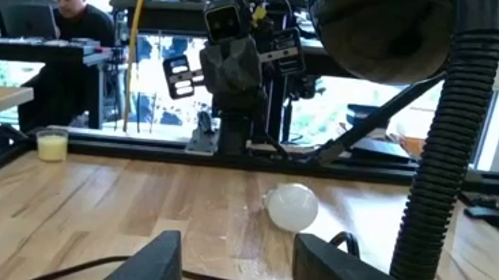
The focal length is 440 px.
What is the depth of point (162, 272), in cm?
8.0
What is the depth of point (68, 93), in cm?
224.8
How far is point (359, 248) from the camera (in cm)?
52.0
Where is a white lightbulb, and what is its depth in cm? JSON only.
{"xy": [288, 200], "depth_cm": 54.3}
